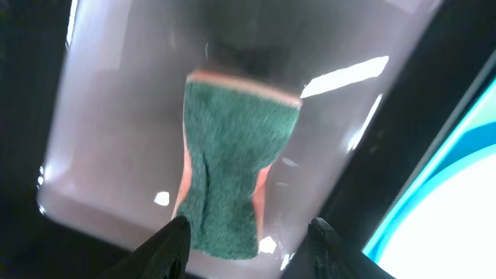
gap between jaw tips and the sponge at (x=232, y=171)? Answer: I'd put it at 3.2 cm.
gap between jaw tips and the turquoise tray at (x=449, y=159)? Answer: I'd put it at 11.2 cm.
